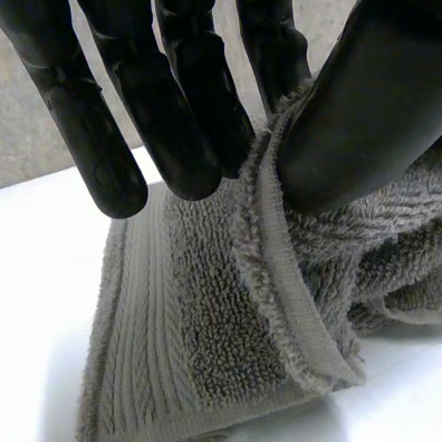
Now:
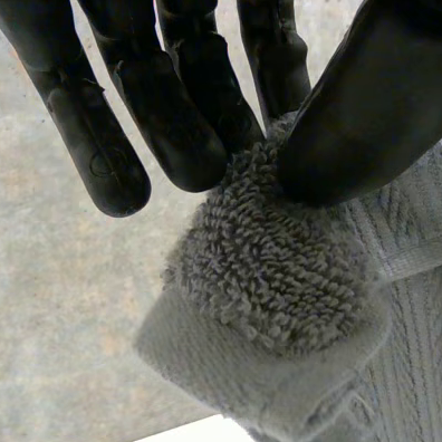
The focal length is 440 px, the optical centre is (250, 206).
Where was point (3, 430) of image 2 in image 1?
out of view
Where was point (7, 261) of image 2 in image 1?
out of view
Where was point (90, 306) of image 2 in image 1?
out of view
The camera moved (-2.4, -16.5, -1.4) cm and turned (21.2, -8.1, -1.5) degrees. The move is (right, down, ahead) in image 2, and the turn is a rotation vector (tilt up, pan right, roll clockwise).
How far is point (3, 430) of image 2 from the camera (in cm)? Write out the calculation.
Match in image 1: out of view, so can't triangulate
Estimated depth ≈ 60.0 cm
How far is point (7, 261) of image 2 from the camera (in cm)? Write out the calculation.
Match in image 1: out of view, so can't triangulate
Estimated depth ≈ 60.8 cm
